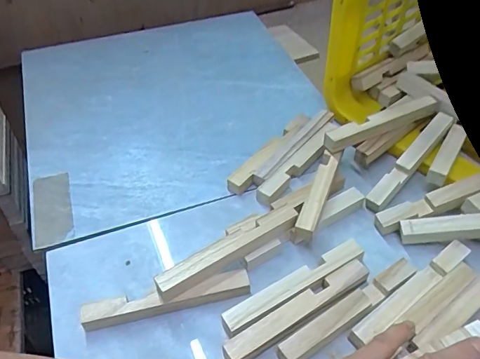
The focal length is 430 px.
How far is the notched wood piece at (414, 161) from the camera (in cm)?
48.2
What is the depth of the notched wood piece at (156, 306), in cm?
39.0
